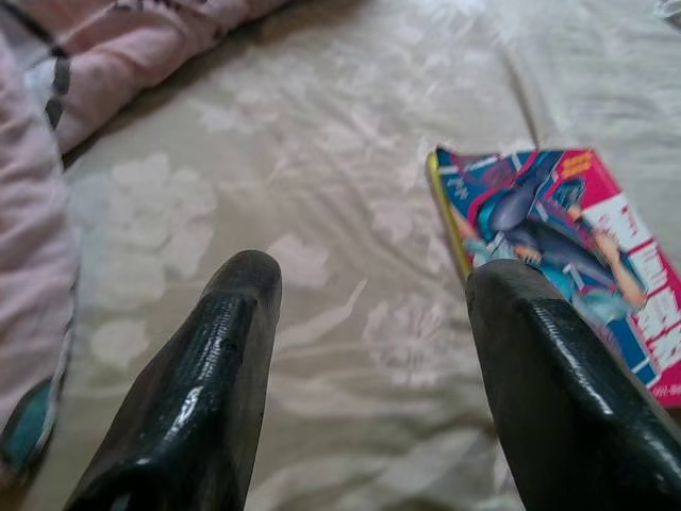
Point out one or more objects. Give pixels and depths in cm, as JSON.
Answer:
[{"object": "book", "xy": [565, 245], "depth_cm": 30.2}]

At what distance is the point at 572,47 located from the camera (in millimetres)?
503

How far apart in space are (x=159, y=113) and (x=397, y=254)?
219 millimetres

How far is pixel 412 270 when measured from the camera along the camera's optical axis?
288 millimetres

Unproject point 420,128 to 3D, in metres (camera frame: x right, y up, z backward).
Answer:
(0.069, 0.115, -0.379)

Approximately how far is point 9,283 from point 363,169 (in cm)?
23.6

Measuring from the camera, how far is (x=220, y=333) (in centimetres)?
6.5

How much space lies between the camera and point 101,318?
9.30 inches

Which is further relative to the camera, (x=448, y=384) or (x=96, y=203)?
(x=96, y=203)

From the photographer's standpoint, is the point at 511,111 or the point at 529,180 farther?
the point at 511,111

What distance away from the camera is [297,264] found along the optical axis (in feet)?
0.92

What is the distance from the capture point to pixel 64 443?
0.661 ft

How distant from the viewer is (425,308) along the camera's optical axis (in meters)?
0.27

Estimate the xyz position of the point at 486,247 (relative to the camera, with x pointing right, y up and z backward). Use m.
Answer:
(0.099, 0.007, -0.293)

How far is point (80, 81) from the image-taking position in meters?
0.29

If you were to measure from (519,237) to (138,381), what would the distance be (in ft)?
0.94

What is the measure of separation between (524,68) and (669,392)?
353 mm
